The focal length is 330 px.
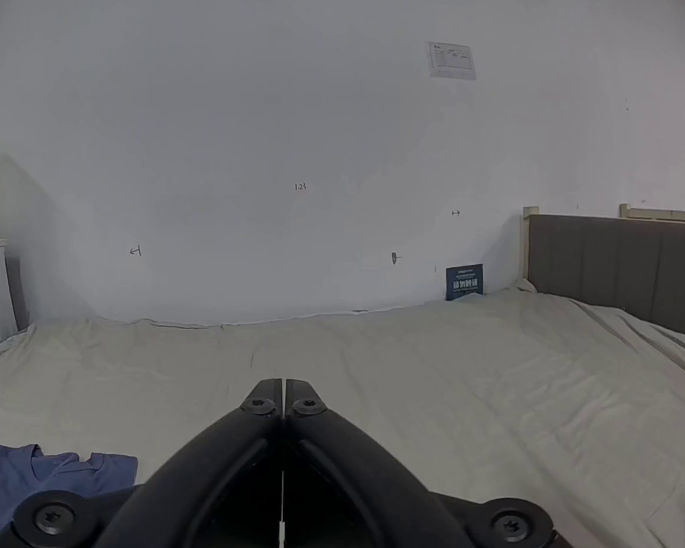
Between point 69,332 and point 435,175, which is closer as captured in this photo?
point 69,332

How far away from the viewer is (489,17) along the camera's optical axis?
1.164m

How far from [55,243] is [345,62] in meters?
1.383

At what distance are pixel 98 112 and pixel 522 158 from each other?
5.878 ft

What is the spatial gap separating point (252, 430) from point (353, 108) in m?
1.249

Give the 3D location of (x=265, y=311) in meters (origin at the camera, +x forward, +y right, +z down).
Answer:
(1.215, -0.282, 0.140)

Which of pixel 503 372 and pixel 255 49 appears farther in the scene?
pixel 255 49

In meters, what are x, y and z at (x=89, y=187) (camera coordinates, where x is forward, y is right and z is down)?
(1.003, -0.967, -0.315)

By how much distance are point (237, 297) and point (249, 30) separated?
102.4cm

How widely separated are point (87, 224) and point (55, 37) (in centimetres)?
88.8

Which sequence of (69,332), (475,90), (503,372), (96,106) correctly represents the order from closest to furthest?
(503,372), (69,332), (96,106), (475,90)

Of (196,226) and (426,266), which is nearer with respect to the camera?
(196,226)

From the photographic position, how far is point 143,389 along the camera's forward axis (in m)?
0.619

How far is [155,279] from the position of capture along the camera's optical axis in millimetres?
1120

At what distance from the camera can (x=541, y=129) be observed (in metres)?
1.305

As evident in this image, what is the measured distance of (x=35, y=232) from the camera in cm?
98.4

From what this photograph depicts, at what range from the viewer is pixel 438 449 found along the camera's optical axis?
48.1 centimetres

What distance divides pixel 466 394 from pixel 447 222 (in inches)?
31.98

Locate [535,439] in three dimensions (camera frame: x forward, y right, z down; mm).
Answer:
(466, 327, 278)

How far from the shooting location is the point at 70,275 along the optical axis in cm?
105.0

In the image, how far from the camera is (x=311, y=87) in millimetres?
1097

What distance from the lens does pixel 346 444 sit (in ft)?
0.246

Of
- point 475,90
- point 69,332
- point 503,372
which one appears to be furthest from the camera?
point 475,90
